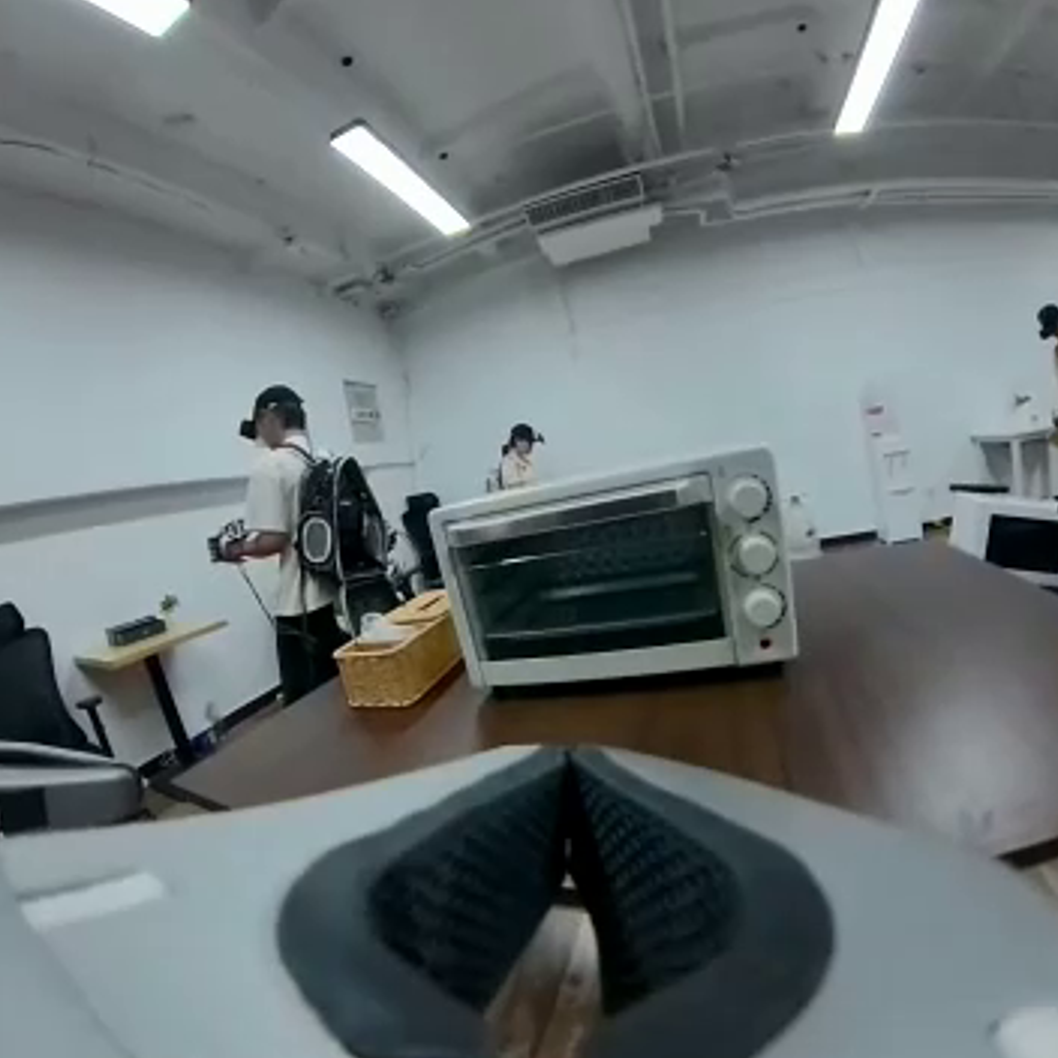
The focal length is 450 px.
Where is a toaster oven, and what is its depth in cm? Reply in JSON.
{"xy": [614, 566], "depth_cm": 53.7}
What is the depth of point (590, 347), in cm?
384.1
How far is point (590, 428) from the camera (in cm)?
394.8
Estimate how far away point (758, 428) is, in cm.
356.6
